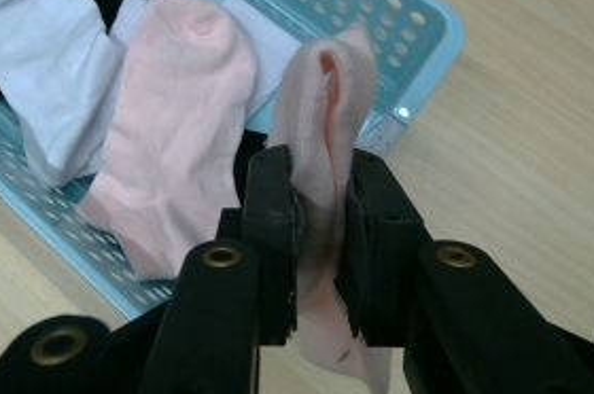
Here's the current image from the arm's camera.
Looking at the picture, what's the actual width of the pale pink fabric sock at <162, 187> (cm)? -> 7.1
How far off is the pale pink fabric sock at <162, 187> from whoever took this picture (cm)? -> 25.8
